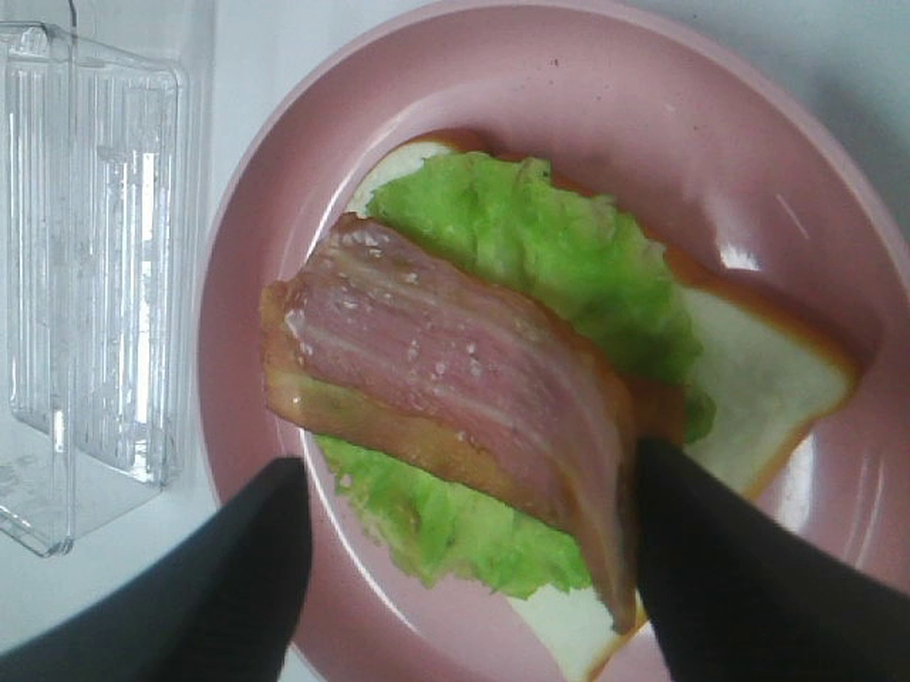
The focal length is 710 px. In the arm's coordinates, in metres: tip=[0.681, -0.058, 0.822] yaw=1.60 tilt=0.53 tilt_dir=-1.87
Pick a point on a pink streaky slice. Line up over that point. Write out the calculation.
Pink streaky slice: at (457, 377)
Going straight down, the gripper lands at: (598, 376)
Error right in the image: about -0.028 m
Error up in the image: about 0.004 m
Image right, in the arm's axes = (cos(yaw), sin(yaw)) = (cos(1.60), sin(1.60)) = (-0.029, 1.000)
Image up, in the arm's axes = (-sin(yaw), cos(yaw)) = (-1.000, -0.029)
Move = error right * image right + error up * image up = -0.028 * (-0.029, 1.000) + 0.004 * (-1.000, -0.029) = (-0.003, -0.028) m
Target = tip + move = (0.681, -0.058) + (-0.003, -0.028) = (0.678, -0.086) m
Distance to move = sqrt((-0.003)^2 + (-0.028)^2) = 0.028 m
Lined up before moving (within 0.02 m)? 0.028 >= 0.02, so no
